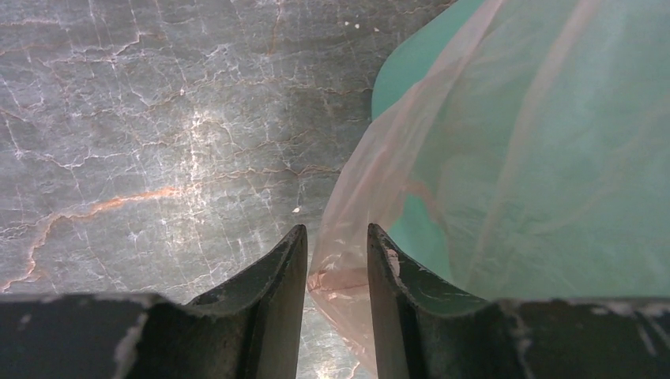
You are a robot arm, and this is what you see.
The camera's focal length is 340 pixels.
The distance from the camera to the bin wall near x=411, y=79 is 237 millimeters.
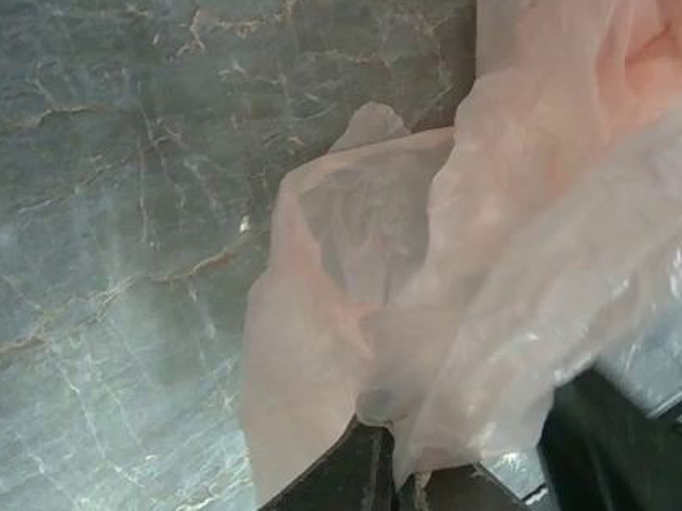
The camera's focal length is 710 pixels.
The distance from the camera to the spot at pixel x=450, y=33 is 263 millimeters.
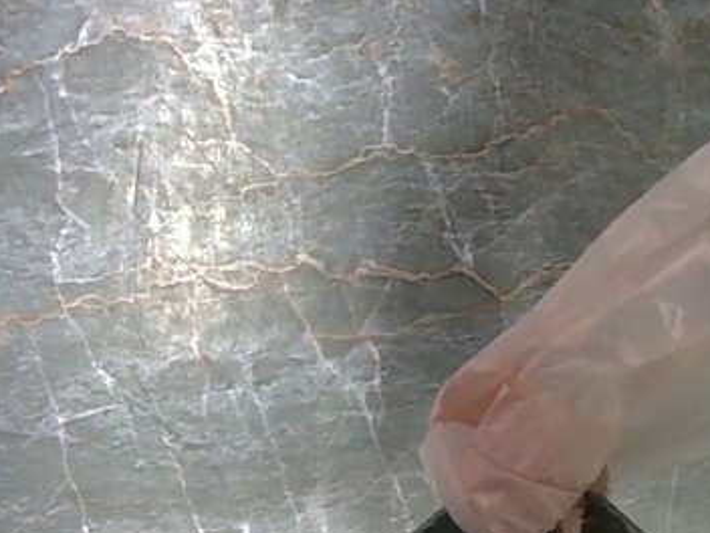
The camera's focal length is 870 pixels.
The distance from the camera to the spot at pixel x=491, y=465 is 119 millimeters.
